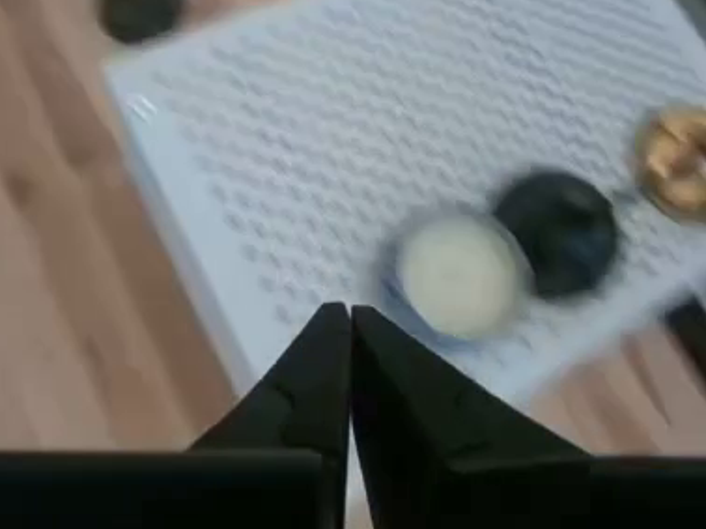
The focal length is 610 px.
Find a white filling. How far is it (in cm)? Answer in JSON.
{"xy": [460, 268], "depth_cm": 25.4}
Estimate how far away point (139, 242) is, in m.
0.42
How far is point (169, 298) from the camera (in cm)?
41.7
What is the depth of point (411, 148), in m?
0.30
